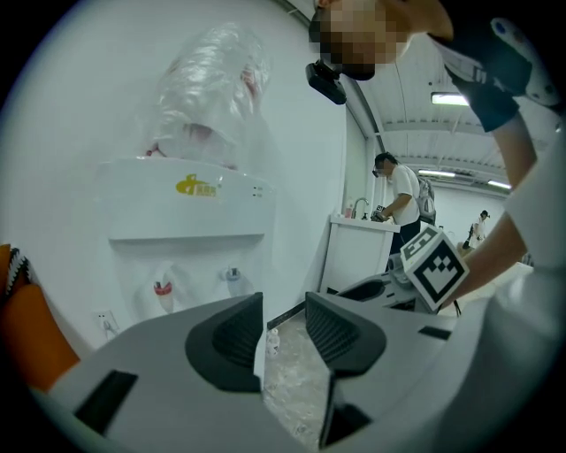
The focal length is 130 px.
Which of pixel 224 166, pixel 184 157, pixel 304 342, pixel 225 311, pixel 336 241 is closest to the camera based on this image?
pixel 225 311

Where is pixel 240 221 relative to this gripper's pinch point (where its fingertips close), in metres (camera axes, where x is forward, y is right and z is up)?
(0.107, -0.081, 0.064)

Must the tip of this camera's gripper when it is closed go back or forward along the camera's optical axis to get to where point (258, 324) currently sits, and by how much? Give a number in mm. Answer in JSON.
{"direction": "back", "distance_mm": 19}

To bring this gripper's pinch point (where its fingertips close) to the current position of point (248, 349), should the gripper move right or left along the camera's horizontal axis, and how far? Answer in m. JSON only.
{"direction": "left", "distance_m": 0.034}

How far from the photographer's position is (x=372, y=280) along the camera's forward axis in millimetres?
194

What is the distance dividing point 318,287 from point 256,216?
1.111 m

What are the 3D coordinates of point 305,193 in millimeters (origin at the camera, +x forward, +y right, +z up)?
(795, 135, 214)

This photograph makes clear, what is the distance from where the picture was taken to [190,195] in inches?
6.19

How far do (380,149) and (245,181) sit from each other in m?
3.965

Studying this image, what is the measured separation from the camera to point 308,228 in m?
0.873

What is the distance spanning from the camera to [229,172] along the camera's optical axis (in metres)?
0.190

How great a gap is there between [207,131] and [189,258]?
0.781 feet

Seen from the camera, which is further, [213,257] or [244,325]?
[213,257]

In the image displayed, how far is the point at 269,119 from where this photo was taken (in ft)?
1.753

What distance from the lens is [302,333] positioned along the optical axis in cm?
77.1

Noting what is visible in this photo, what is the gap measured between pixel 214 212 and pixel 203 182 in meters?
0.046

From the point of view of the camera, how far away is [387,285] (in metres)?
0.163

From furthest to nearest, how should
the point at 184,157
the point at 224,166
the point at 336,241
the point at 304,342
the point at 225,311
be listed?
the point at 336,241, the point at 304,342, the point at 224,166, the point at 184,157, the point at 225,311

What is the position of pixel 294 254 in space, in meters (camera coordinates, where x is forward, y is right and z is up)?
(0.817, 0.071, -0.164)

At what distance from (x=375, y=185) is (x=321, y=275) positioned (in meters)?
2.990

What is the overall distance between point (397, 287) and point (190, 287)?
1.092 ft

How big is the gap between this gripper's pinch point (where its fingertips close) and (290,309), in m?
0.952

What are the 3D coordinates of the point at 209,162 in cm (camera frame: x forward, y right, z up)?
(23.5, -15.1, 13.4)

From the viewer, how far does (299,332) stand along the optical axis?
0.787m

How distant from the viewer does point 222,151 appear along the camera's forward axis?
0.815 feet

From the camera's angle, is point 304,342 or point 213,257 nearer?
point 213,257

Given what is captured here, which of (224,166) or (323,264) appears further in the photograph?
(323,264)
